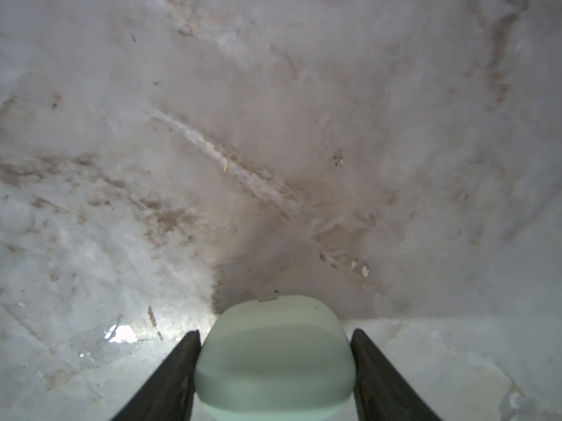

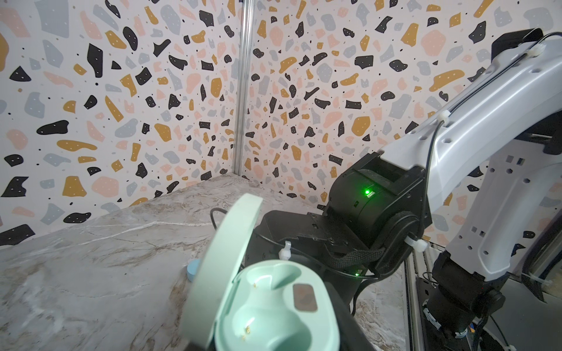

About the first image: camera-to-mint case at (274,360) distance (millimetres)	82
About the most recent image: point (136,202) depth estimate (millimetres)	596
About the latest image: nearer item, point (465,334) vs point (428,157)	point (428,157)
